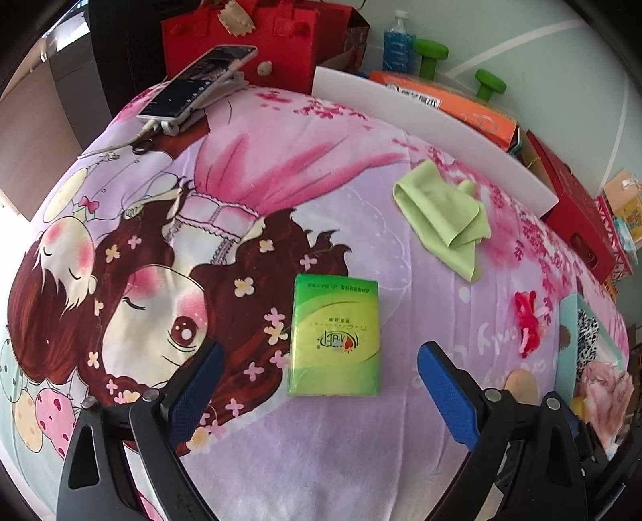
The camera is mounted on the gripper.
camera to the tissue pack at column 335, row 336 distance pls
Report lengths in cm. ~11.8 centimeters
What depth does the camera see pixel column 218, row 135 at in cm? ~19.3 centimeters
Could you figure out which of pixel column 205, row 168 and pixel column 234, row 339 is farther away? pixel column 205, row 168
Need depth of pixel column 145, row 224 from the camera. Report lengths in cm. ~14.3 centimeters
